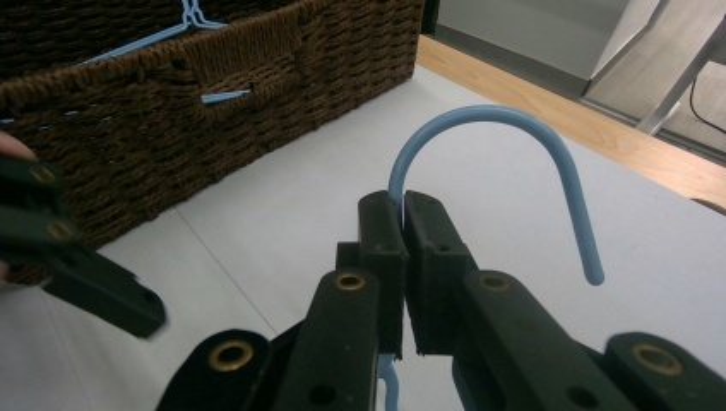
How far apart are the spot at <185, 204> and the spot at <711, 185> in real space, point to point?
a. 23.3cm
b. 85.2cm
c. 44.5cm
c
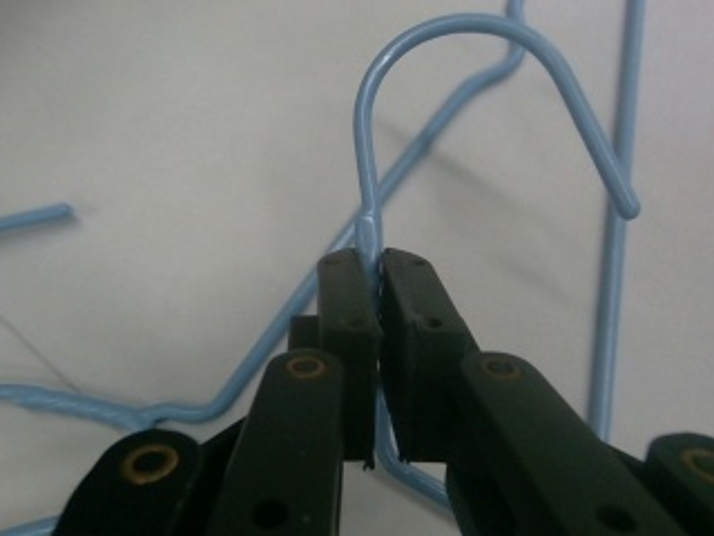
How far apart are the spot at <476, 166> and the spot at <306, 117> in real space, point to point?
a. 2.8cm
b. 5.5cm
b
